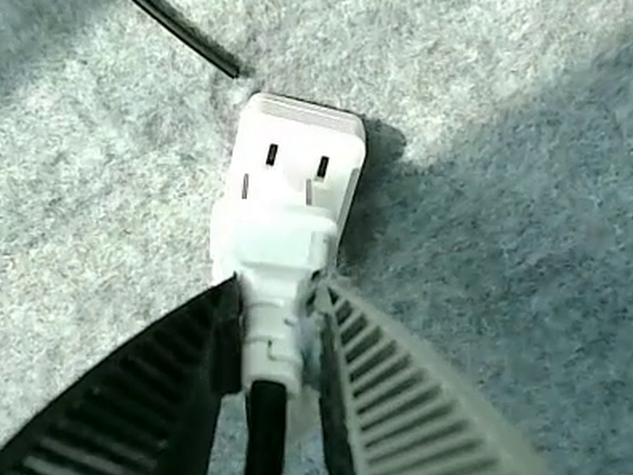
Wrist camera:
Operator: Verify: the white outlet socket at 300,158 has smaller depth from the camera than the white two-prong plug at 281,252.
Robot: No
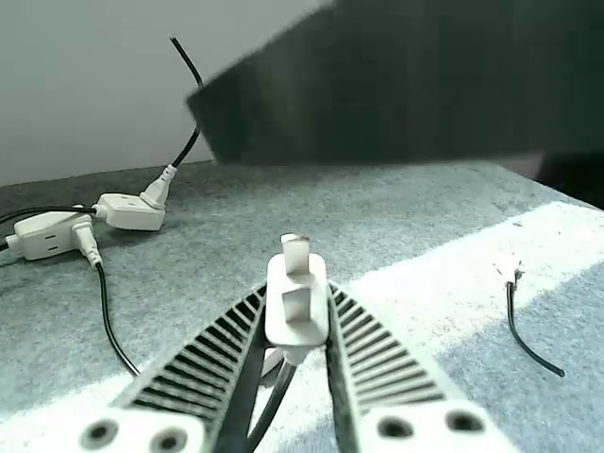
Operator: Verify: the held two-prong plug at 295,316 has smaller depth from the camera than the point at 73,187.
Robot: Yes
